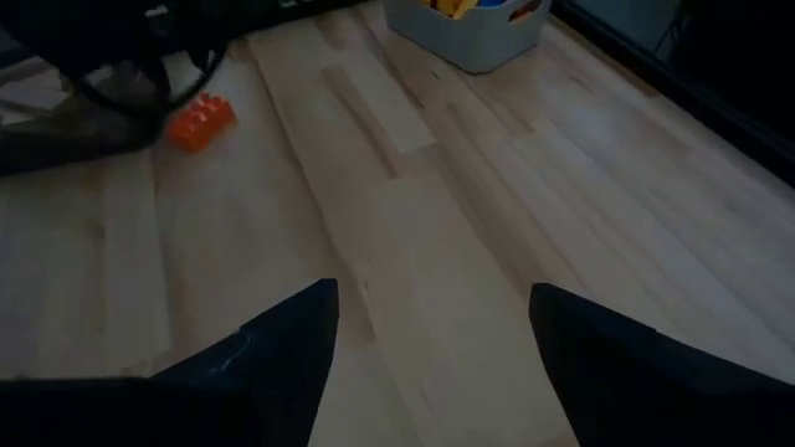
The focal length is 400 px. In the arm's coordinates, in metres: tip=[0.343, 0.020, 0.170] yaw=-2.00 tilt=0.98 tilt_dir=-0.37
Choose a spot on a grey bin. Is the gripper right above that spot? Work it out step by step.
Grey bin: pixel (478, 41)
Spot straight below the gripper: (440, 419)
Offset right in the picture ≈ 0.061 m
Offset up in the picture ≈ 0.364 m
Picture right, in the arm's axes = (cos(yaw), sin(yaw)) = (cos(-2.00), sin(-2.00)) = (-0.416, -0.909)
Picture up, in the arm's axes = (-sin(yaw), cos(yaw)) = (0.909, -0.416)
Move = offset right × picture right + offset up × picture up = 0.061 × (-0.416, -0.909) + 0.364 × (0.909, -0.416) = (0.305, -0.207) m
New position = tip + move = (0.343, 0.020) + (0.305, -0.207) = (0.648, -0.187) m
Length of the move = √(0.305² + (-0.207)²) = 0.369 m
Lined up (within 0.02 m)? 0.369 ≥ 0.02, so no
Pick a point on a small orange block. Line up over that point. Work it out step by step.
Small orange block: pixel (200, 122)
Spot straight below the gripper: (440, 419)
Offset right in the picture ≈ -0.233 m
Offset up in the picture ≈ 0.278 m
Picture right, in the arm's axes = (cos(yaw), sin(yaw)) = (cos(-2.00), sin(-2.00)) = (-0.416, -0.909)
Picture up, in the arm's axes = (-sin(yaw), cos(yaw)) = (0.909, -0.416)
Move = offset right × picture right + offset up × picture up = -0.233 × (-0.416, -0.909) + 0.278 × (0.909, -0.416) = (0.350, 0.096) m
New position = tip + move = (0.343, 0.020) + (0.350, 0.096) = (0.693, 0.116) m
Length of the move = √(0.350² + 0.096²) = 0.363 m
Lined up to begin with (within 0.02 m)? 0.363 ≥ 0.02, so no
